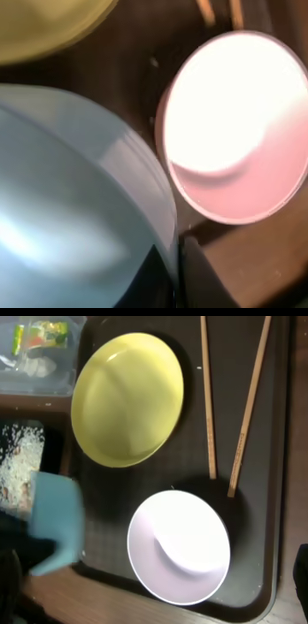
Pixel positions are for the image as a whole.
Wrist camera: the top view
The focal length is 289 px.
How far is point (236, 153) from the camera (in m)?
0.233
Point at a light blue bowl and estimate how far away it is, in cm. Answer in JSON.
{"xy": [19, 193], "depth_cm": 13.1}
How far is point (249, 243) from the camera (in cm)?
25.5
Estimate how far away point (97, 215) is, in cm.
13.1
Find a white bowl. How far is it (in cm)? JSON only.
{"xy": [241, 127], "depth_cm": 23.1}
